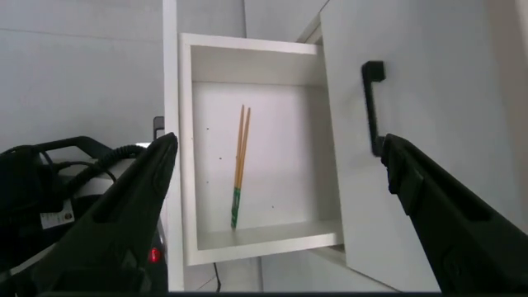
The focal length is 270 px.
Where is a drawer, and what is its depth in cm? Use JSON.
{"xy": [262, 74], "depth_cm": 49.7}
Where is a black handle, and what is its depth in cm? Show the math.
Pixel: (373, 68)
Edges: (373, 61), (373, 153)
Size in the image = 153 - 61 = 92 px
Real size: about 9.6 cm
Depth = focal length * real size / size in the image = 270 * 9.6 / 92 = 28.2 cm
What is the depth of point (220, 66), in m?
0.455
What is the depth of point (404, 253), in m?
0.260
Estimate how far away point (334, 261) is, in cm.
39.3
